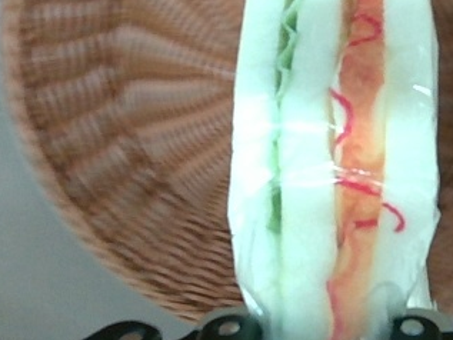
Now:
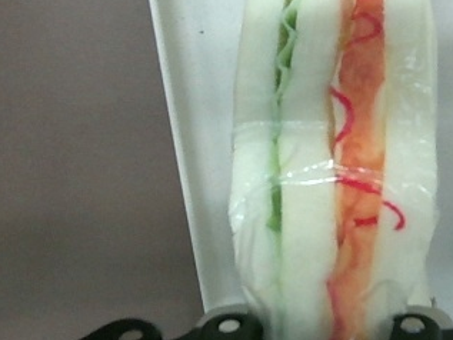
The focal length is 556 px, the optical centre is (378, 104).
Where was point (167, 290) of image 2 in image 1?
out of view
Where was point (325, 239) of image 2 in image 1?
moved
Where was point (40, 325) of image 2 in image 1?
out of view
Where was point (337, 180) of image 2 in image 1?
moved
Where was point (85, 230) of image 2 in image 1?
out of view
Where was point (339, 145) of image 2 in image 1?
moved
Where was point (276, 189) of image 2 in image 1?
moved
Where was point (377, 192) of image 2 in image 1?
moved
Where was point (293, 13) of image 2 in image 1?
moved
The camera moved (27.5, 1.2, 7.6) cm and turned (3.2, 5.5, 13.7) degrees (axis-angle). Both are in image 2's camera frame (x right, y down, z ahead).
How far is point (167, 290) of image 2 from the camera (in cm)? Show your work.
Same point in image 1: out of view, so can't triangulate
Depth by eye ≈ 27.0 cm
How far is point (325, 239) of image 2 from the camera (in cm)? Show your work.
Same point in image 1: it moved, so can't triangulate
Depth by eye ≈ 11.7 cm
